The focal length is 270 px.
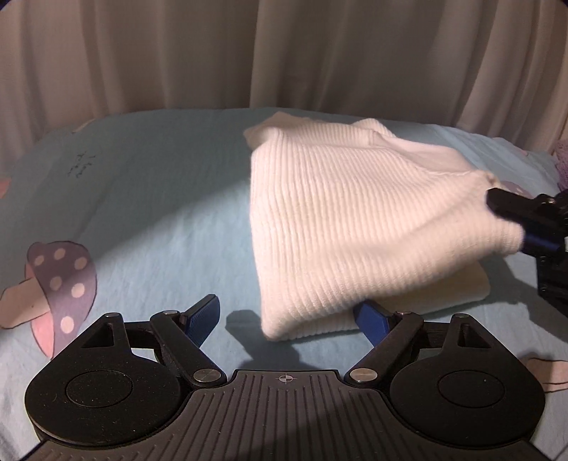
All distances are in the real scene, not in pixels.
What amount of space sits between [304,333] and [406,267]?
7.0 cm

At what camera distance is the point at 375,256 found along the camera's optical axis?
0.154 m

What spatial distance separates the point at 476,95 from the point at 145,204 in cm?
69.9

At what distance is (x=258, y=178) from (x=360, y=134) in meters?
0.152

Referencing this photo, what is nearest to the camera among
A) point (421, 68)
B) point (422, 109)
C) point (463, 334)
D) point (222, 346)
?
point (463, 334)

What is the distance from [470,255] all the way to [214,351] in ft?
0.543

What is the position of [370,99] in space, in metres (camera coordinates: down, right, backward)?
(-0.290, 0.182, -0.499)

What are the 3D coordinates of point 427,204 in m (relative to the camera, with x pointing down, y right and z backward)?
(-0.021, 0.099, -0.166)

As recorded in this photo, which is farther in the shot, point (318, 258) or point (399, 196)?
point (399, 196)

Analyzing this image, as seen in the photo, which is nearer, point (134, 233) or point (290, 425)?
point (290, 425)

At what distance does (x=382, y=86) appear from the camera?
1.550 ft

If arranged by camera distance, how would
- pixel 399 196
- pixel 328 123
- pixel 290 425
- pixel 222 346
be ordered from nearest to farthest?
pixel 290 425 → pixel 222 346 → pixel 399 196 → pixel 328 123

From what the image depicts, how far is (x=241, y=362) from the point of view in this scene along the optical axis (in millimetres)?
143

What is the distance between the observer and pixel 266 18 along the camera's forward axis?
0.340 m

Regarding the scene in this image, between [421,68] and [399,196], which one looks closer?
[399,196]

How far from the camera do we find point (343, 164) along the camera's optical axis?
0.682 ft

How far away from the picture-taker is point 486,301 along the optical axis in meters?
0.169

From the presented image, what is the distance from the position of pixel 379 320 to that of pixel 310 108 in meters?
0.510

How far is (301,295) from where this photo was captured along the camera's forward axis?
146 millimetres

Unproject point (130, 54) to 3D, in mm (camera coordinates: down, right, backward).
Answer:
(-359, -309, -370)

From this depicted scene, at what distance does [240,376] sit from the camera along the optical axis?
0.062m

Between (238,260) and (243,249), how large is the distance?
0.012 m

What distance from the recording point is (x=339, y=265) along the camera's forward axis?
0.154 meters
